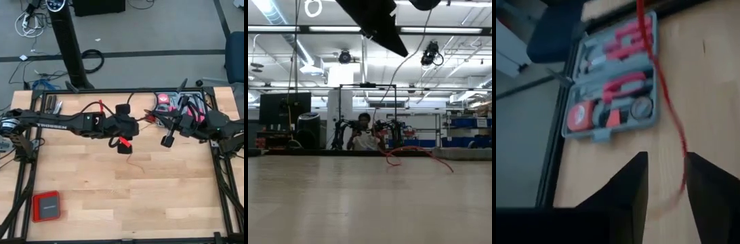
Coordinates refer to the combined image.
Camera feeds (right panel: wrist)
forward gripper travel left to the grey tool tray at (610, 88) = 325 millimetres
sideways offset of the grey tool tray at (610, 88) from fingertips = left: 85 millimetres
